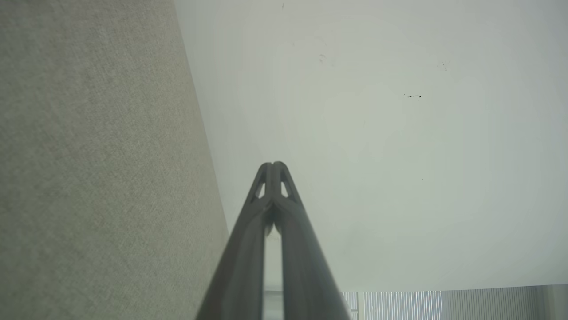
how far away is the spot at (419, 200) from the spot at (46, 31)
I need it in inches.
37.6 in
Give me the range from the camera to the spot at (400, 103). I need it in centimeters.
57.9 cm
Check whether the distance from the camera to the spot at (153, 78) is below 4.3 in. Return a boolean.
false
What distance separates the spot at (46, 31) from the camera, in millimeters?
118 mm
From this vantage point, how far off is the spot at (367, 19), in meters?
0.469 m
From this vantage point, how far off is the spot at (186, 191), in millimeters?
298 mm
